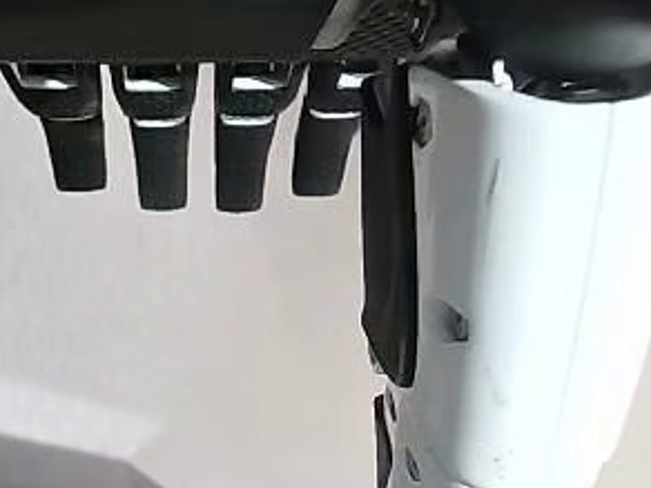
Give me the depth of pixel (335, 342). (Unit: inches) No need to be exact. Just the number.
40
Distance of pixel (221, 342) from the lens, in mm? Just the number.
836
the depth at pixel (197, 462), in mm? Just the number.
792
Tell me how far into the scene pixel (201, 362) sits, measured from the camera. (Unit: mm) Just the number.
809
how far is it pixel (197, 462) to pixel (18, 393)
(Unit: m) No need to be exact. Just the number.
0.25
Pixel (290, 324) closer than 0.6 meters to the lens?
no
